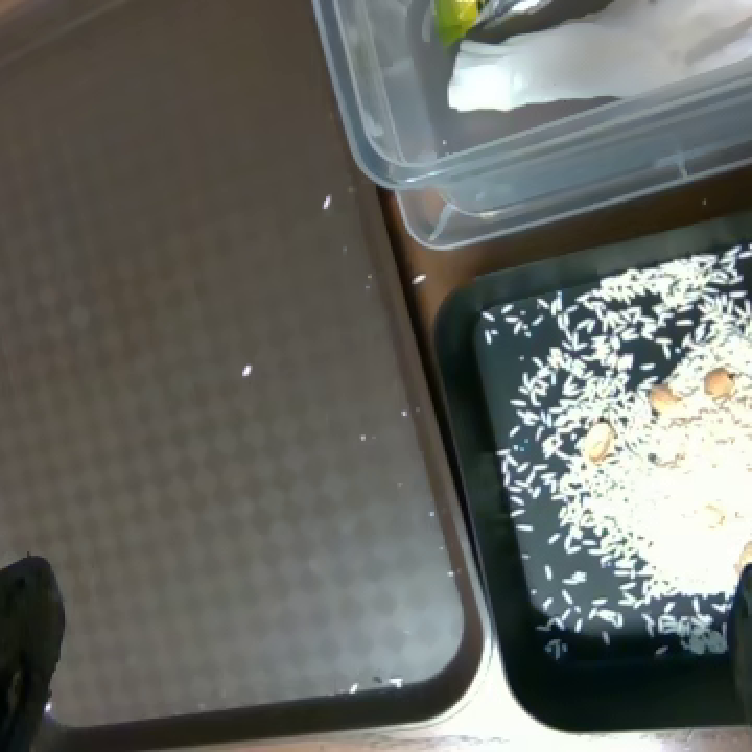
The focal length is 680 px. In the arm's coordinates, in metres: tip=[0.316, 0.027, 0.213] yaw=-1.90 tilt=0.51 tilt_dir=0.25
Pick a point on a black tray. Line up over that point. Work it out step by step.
Black tray: pixel (617, 688)
Spot straight below the gripper: (532, 447)
Offset right in the picture ≈ 0.037 m
Offset up in the picture ≈ -0.103 m
Picture right, in the arm's axes = (cos(yaw), sin(yaw)) = (cos(-1.90), sin(-1.90)) = (-0.323, -0.946)
Picture up, in the arm's axes = (-sin(yaw), cos(yaw)) = (0.946, -0.323)
Move = offset right * picture right + offset up * picture up = 0.037 * (-0.323, -0.946) + (-0.103) * (0.946, -0.323) = (-0.109, -0.002) m
New position = tip + move = (0.316, 0.027) + (-0.109, -0.002) = (0.207, 0.025) m
Distance to move = sqrt((-0.109)^2 + (-0.002)^2) = 0.109 m
Lined up before the move (within 0.02 m)? 0.109 >= 0.02, so no
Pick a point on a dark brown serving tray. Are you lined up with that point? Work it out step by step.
Dark brown serving tray: pixel (180, 431)
Spot straight below the gripper: (532, 447)
Offset right in the picture ≈ -0.182 m
Offset up in the picture ≈ 0.001 m
Picture right, in the arm's axes = (cos(yaw), sin(yaw)) = (cos(-1.90), sin(-1.90)) = (-0.323, -0.946)
Picture up, in the arm's axes = (-sin(yaw), cos(yaw)) = (0.946, -0.323)
Move = offset right * picture right + offset up * picture up = -0.182 * (-0.323, -0.946) + 0.001 * (0.946, -0.323) = (0.060, 0.172) m
New position = tip + move = (0.316, 0.027) + (0.060, 0.172) = (0.376, 0.199) m
Distance to move = sqrt(0.060^2 + 0.172^2) = 0.182 m
Lined up (within 0.02 m)? 0.182 >= 0.02, so no
